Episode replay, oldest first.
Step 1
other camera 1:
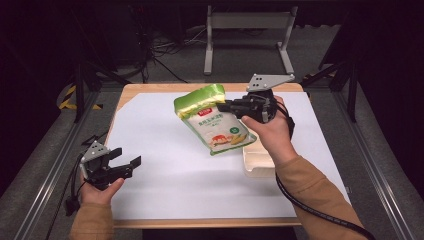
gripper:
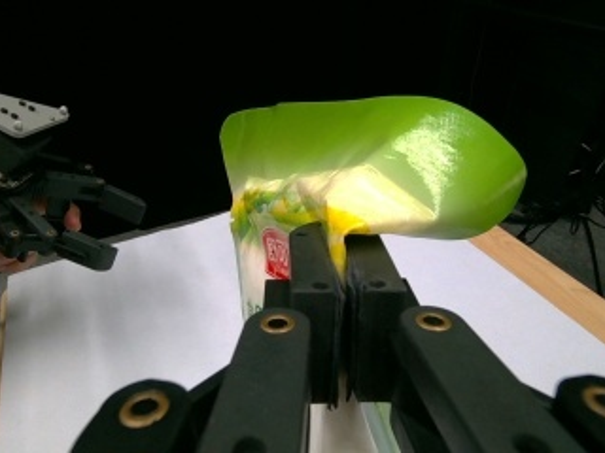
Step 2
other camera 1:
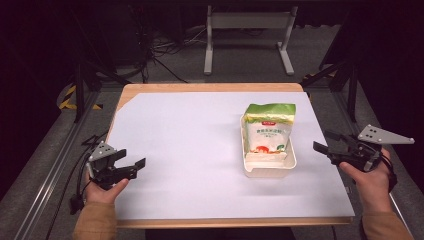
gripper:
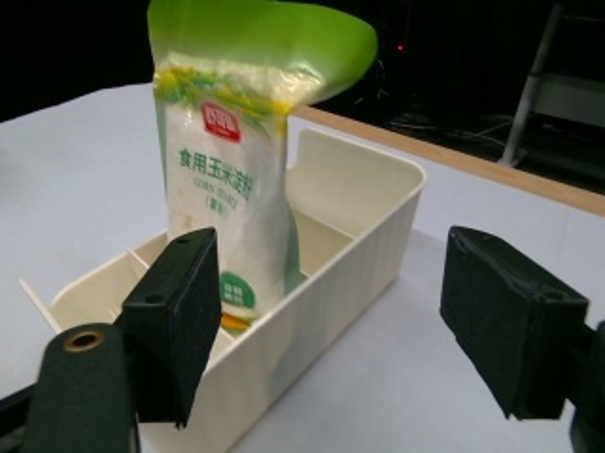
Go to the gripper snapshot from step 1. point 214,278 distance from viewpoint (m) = 0.457
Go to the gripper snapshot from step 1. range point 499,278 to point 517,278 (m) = 0.018
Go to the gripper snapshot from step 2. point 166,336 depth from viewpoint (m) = 0.068
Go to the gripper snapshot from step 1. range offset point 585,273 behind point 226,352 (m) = 1.033
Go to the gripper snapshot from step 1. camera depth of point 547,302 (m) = 0.420
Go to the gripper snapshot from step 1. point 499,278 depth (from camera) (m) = 0.448
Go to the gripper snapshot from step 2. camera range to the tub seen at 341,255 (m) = 0.219
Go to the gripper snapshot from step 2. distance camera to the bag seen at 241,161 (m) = 0.208
